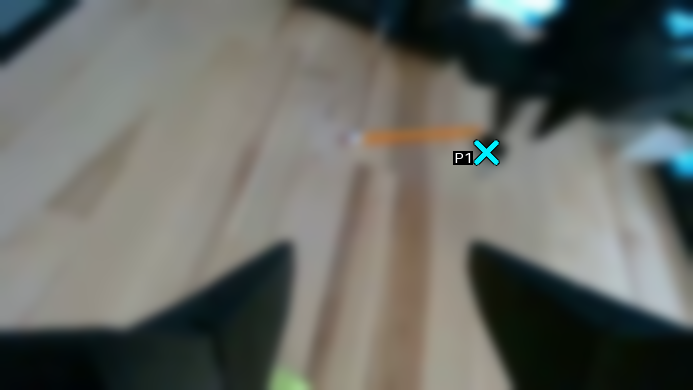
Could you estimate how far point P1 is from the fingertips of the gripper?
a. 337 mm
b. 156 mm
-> a
